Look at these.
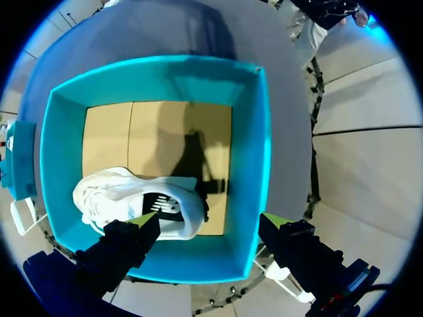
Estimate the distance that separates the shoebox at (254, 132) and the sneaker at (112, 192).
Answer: 22.4 cm
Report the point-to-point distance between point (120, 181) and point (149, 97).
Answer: 16.9 cm
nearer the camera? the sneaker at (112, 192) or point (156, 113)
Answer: the sneaker at (112, 192)
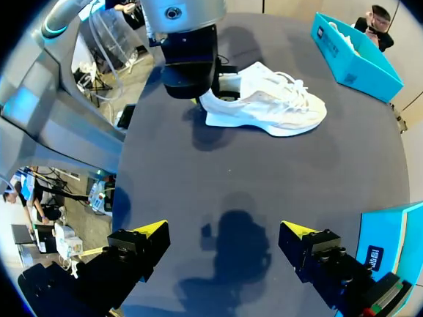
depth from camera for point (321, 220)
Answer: 24.8 cm
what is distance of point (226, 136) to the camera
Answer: 34.2 cm
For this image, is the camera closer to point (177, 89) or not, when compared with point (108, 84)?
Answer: yes
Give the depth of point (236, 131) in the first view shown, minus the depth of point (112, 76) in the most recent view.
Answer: -165.5 cm
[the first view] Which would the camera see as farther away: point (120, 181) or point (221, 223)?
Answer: point (221, 223)
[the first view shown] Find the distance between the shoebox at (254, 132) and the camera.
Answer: 17.1 cm
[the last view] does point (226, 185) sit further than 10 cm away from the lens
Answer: yes
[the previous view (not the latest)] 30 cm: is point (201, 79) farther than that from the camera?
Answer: no
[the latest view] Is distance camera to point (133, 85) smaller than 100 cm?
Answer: no
